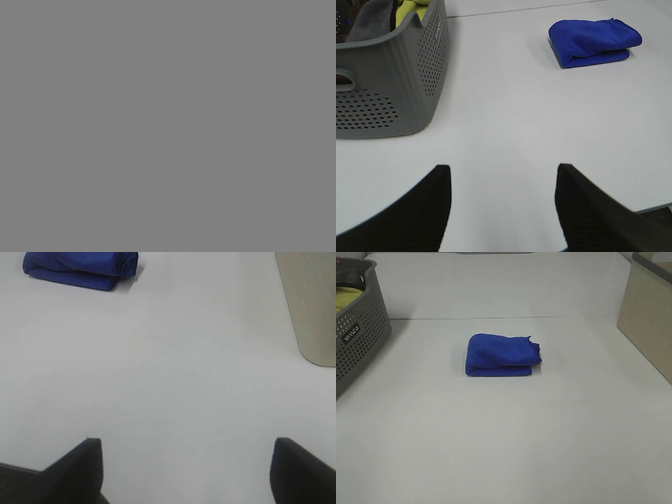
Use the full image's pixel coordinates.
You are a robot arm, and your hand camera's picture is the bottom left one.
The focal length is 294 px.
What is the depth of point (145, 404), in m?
0.373
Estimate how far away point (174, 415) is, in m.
0.363
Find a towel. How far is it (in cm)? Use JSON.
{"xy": [81, 266], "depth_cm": 43.8}
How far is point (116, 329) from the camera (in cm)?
43.6
